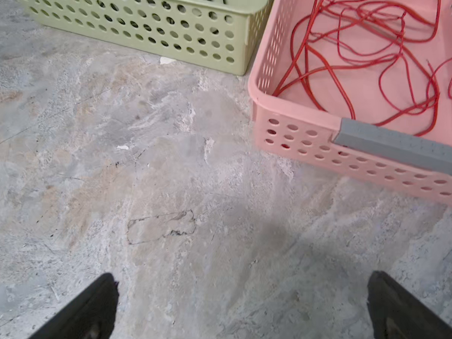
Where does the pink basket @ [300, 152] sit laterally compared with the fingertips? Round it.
right by 2 inches
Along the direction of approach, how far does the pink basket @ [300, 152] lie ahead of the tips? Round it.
5 inches
